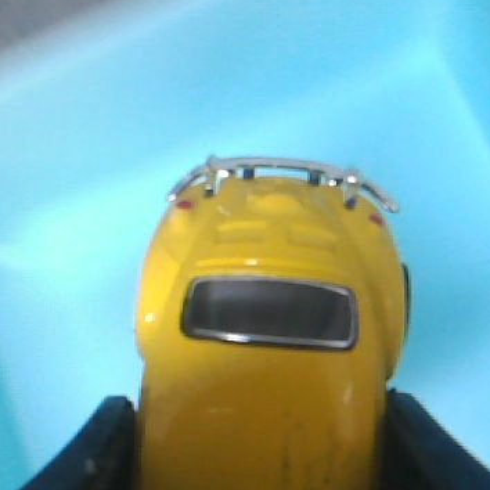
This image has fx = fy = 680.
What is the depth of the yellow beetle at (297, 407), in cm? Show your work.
Real size ≈ 3.7 cm
Edges: (140, 397), (384, 413)
Apparent size = √((384 − 140)² + (413 − 397)²) = 245 px
Depth = focal length × real size / apparent size = 680 × 3.7 / 245 = 10.3 cm
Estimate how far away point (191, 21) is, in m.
0.223
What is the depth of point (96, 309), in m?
0.278
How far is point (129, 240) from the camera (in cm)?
27.9
